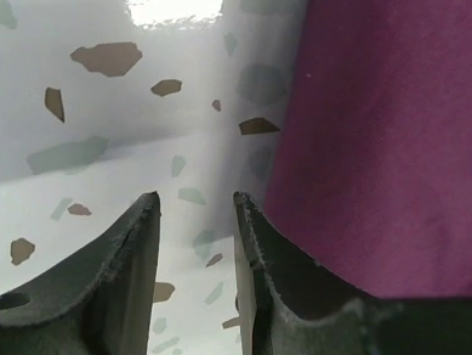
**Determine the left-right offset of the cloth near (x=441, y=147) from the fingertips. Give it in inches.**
right by 2.9

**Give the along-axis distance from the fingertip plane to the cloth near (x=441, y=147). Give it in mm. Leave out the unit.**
9

